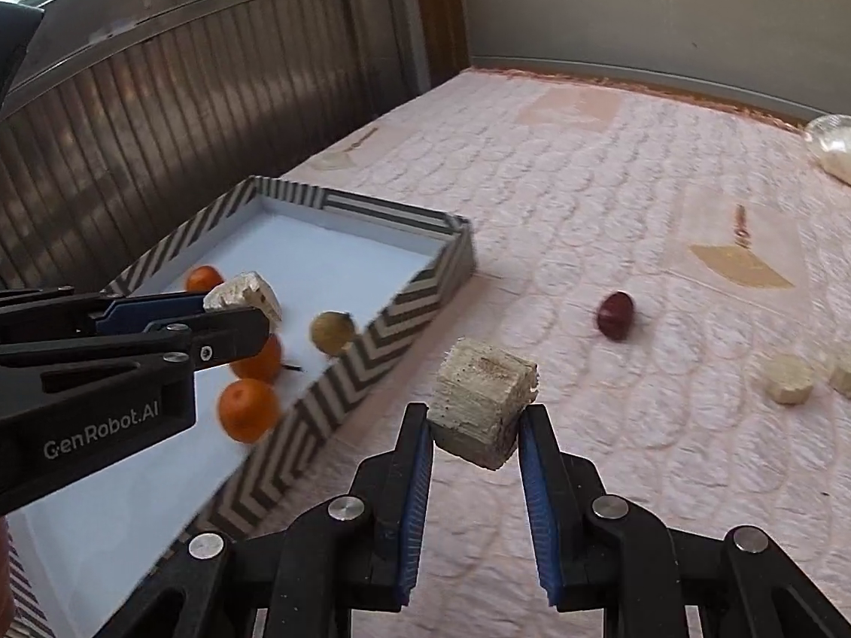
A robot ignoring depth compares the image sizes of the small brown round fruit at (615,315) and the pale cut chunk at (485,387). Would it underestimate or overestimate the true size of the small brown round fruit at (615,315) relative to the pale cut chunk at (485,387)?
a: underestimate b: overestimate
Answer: a
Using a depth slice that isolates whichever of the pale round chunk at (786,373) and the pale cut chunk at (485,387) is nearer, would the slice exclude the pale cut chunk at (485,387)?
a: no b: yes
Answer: a
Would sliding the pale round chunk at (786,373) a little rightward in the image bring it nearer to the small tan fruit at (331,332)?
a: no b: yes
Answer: a
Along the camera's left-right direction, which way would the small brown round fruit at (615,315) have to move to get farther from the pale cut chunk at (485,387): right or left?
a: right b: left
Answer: a
